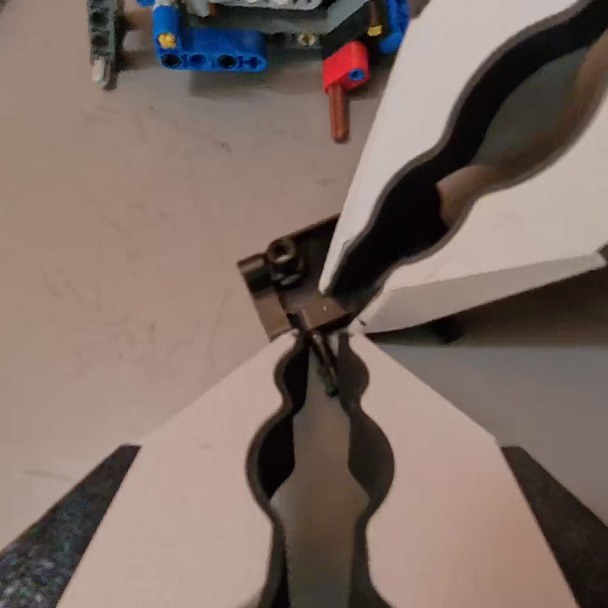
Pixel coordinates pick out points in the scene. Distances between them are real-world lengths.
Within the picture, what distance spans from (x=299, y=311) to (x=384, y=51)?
85mm

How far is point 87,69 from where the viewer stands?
0.205m

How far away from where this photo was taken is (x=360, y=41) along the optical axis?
180 mm

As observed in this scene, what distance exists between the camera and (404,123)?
130 mm

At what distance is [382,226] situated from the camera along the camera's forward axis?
5.44 inches

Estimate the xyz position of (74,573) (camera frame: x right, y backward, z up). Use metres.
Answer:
(-0.030, -0.070, -0.035)

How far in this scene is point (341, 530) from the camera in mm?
136

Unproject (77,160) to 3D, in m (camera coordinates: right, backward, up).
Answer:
(-0.070, -0.191, 0.042)

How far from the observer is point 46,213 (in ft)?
0.604

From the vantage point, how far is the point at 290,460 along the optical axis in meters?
0.107

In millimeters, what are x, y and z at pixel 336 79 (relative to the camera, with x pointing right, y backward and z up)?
(10, -182, 63)

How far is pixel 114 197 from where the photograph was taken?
0.604 ft

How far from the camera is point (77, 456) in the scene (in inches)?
5.95
